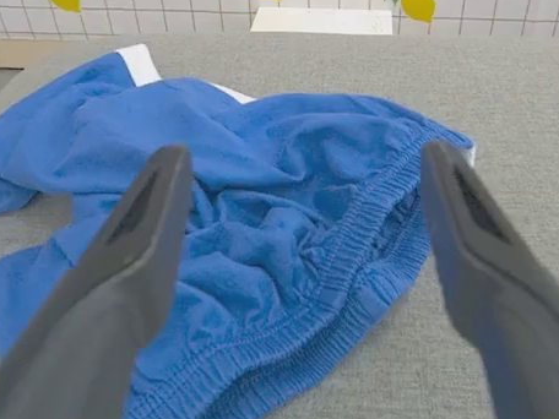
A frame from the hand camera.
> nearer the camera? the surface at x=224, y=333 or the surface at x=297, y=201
The surface at x=224, y=333.
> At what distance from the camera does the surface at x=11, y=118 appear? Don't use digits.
Twelve inches.
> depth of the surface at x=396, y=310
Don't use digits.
Ten inches.
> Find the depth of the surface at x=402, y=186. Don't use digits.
Ten inches.
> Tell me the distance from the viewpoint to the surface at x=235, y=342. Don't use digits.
Eight inches.
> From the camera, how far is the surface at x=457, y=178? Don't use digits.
Four inches.
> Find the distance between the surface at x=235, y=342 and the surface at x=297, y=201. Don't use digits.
Three inches.
